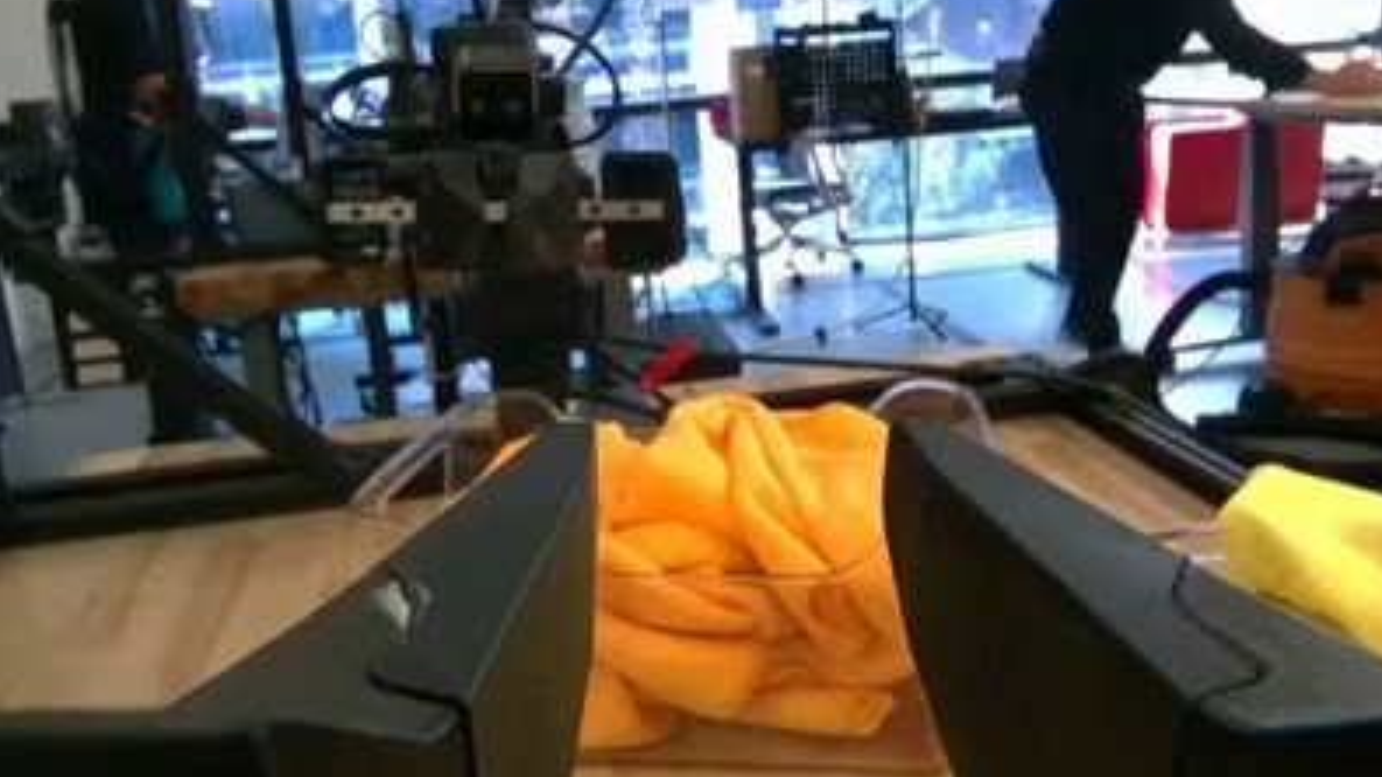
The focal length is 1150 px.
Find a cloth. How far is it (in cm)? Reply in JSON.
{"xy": [750, 607], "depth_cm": 43.7}
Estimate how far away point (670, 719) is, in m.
0.458
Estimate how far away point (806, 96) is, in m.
4.348
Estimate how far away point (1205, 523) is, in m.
0.612
